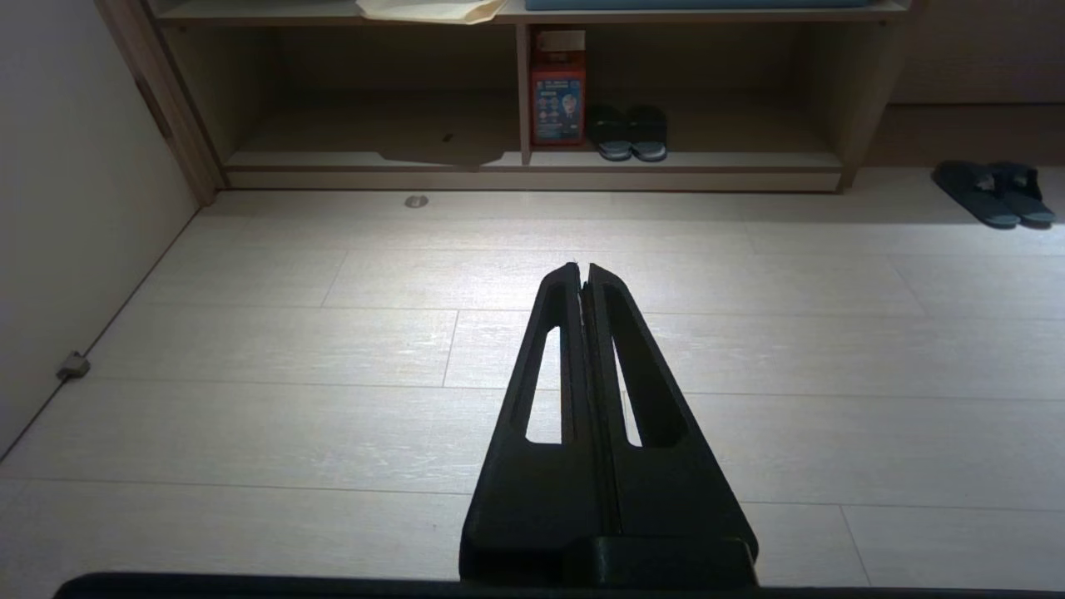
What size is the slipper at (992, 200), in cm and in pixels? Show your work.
Actual size ≈ 24.3 cm
Edges: (945, 161), (1018, 222)
Apparent size = sqrt((1018 - 945)^2 + (222 - 161)^2) = 95 px
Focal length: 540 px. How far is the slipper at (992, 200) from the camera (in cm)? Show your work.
Distance = focal length * actual size / apparent size = 540 * 24.3 / 95 = 138.1 cm
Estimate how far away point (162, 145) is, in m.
1.234
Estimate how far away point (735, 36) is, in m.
1.555
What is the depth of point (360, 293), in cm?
113.1
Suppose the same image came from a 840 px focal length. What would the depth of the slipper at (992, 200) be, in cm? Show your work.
Distance = focal length * actual size / apparent size = 840 * 24.3 / 95 = 214.9 cm
